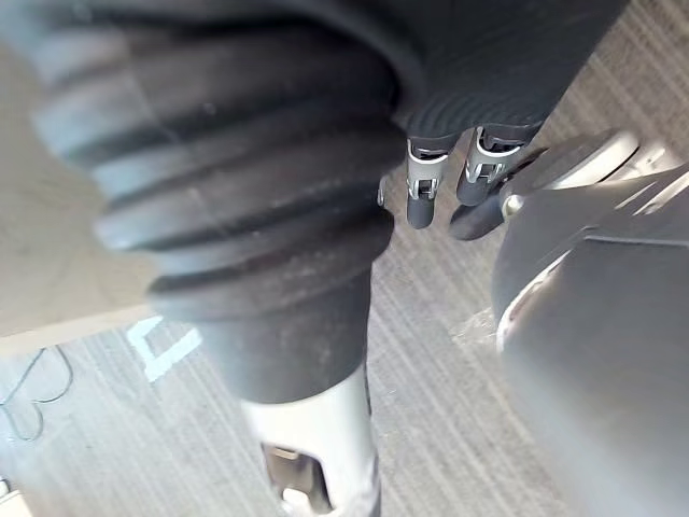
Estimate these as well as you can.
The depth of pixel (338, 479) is 8cm.
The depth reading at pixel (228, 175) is 5cm.
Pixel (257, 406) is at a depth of 7cm.
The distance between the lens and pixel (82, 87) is 4cm.
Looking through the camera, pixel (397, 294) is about 62cm away.
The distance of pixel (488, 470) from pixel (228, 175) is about 75cm.
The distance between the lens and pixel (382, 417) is 66cm.
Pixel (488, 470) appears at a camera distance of 62cm.
